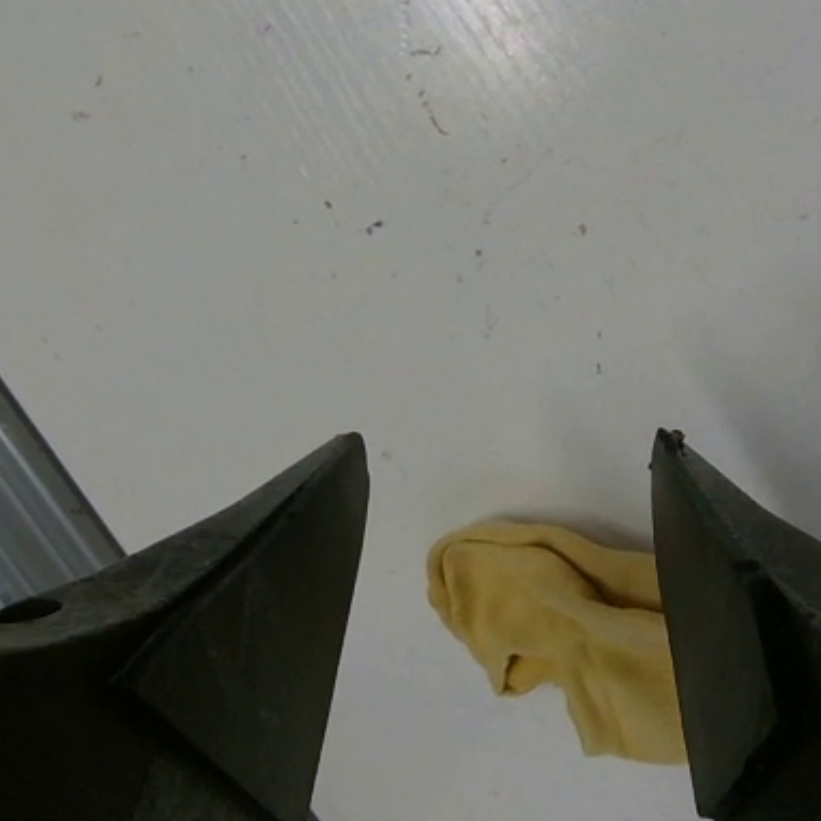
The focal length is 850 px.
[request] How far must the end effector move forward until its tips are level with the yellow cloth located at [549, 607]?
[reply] 0.8 inches.
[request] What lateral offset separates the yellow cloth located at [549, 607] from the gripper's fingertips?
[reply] 0.4 inches to the right.
